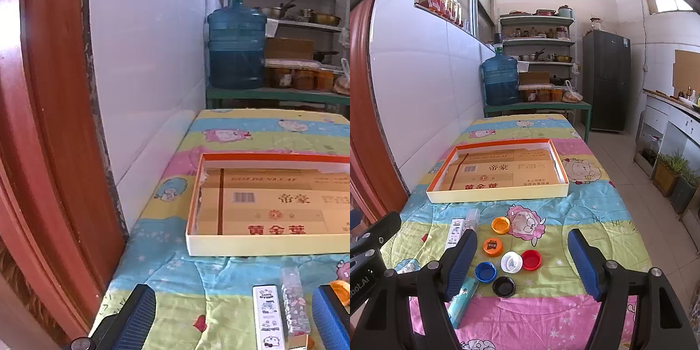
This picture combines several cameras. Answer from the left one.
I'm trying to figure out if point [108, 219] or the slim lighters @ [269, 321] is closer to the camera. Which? slim lighters @ [269, 321]
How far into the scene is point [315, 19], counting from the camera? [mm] 1799
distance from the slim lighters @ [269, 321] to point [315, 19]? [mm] 2363
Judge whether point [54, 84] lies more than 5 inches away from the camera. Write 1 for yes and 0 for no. 1
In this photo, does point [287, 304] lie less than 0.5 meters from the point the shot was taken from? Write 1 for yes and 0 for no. 1
